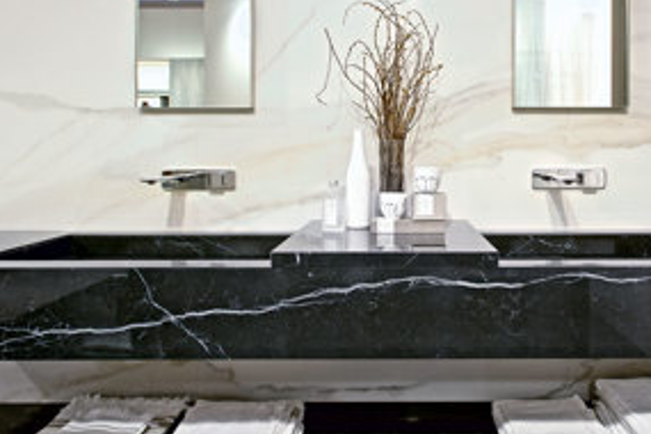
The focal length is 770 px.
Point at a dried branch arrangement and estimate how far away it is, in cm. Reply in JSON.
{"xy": [387, 67], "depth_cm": 225.5}
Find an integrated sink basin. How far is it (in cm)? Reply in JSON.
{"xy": [142, 247], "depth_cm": 220.3}
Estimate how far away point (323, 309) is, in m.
1.681
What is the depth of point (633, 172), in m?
2.285
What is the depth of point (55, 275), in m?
1.680
